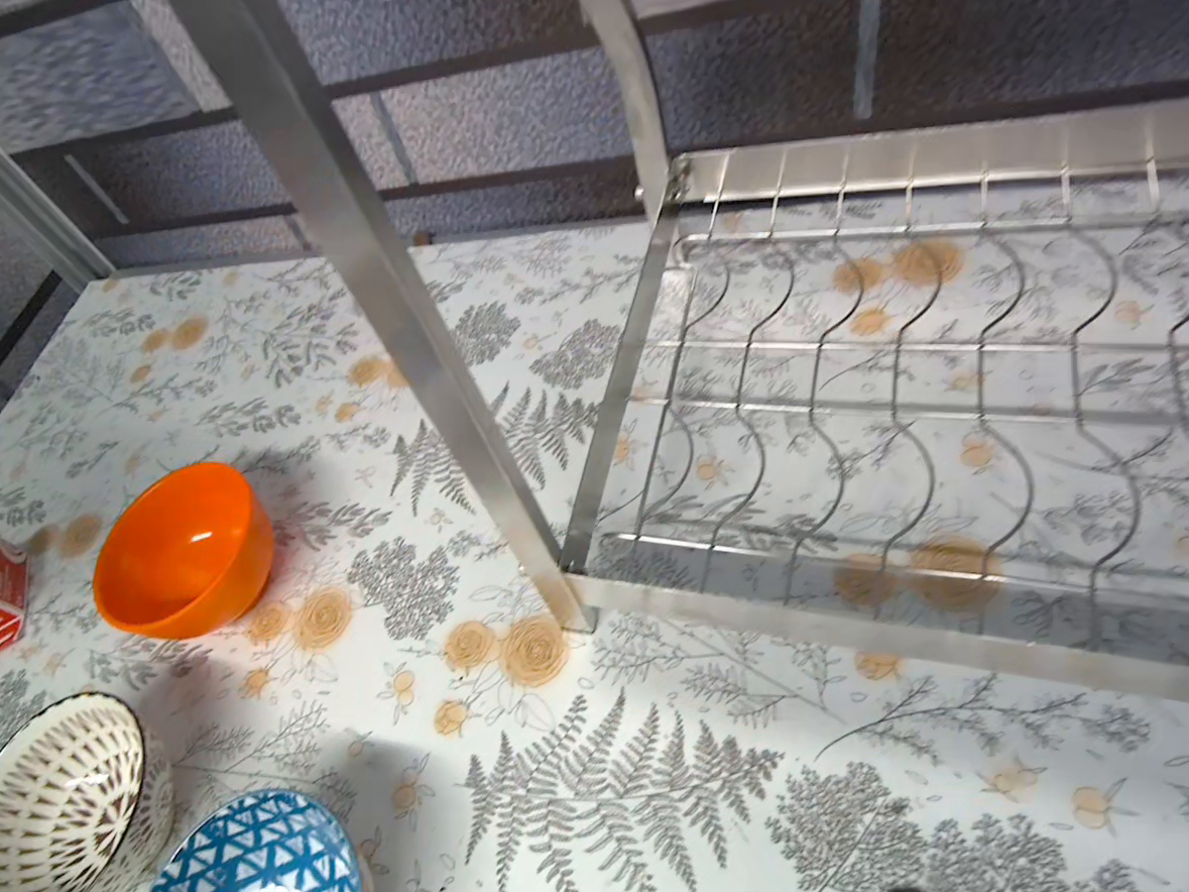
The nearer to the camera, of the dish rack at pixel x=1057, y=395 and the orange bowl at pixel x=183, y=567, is the dish rack.
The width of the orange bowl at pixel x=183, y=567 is 0.119m.
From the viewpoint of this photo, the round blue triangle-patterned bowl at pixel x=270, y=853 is 0.338m away.
